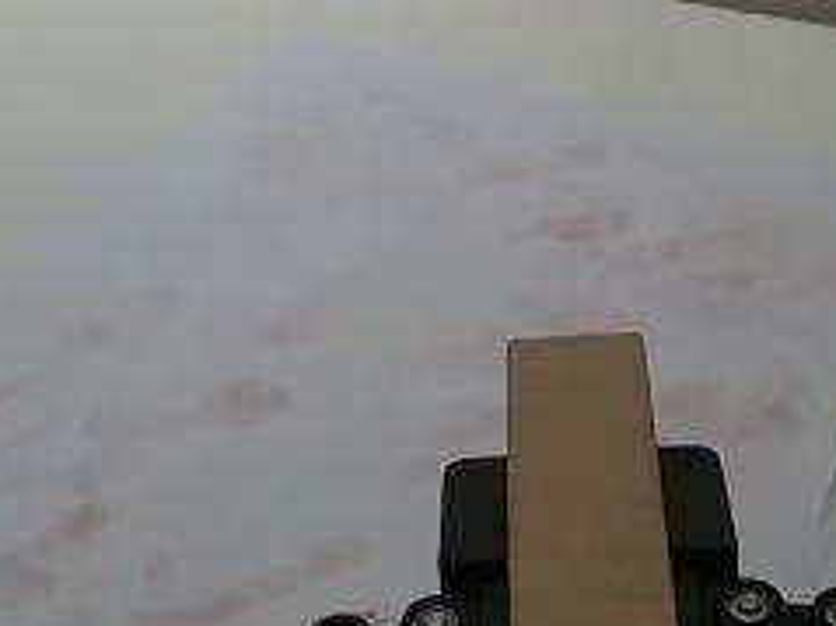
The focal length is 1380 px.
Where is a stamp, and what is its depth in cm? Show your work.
Pixel: (585, 508)
Edges: (509, 561), (667, 551)
Span in pixels = sqrt((667 - 509)**2 + (561 - 551)**2) = 158 px
Real span ~ 1.8 cm
Distance from the camera = focal length * real span / span in pixels = 1380 * 1.8 / 158 = 15.7 cm
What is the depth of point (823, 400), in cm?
31.3
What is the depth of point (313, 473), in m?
0.29
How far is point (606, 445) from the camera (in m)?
0.16
